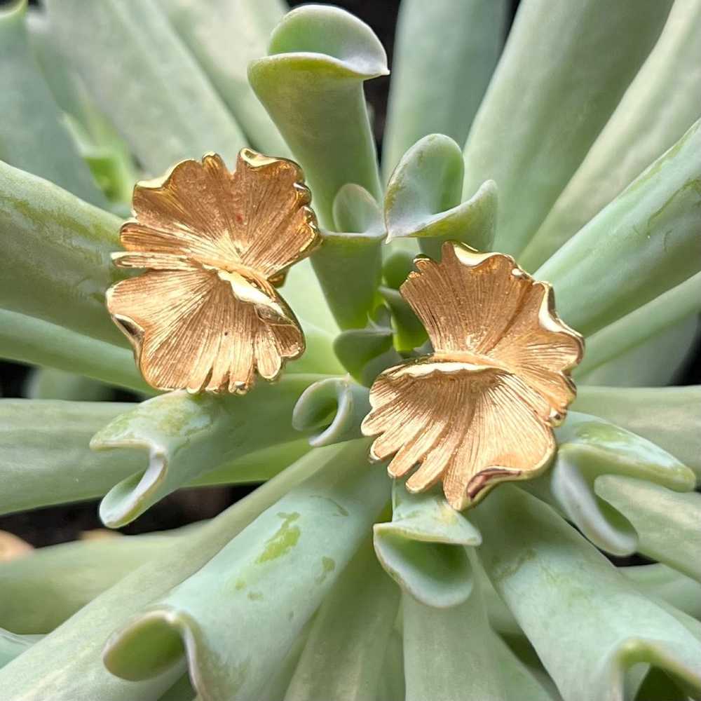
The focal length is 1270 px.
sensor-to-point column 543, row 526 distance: 164 mm
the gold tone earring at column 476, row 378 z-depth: 151 mm
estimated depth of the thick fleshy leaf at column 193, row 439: 156 mm
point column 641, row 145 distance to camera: 204 mm
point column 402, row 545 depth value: 148 mm
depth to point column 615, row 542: 141 mm
